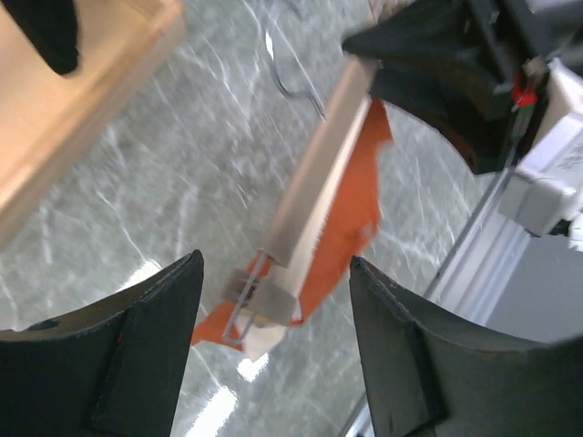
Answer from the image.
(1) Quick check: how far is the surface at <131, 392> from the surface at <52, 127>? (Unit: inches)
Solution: 13.5 inches
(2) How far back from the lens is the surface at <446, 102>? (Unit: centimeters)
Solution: 23.3 centimeters
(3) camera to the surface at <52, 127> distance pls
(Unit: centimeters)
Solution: 33.9 centimeters
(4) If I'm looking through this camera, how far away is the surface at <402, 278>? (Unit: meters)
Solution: 0.464 meters
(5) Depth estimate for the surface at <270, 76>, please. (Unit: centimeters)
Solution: 46.6 centimeters
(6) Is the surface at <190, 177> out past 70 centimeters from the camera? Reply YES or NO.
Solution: NO
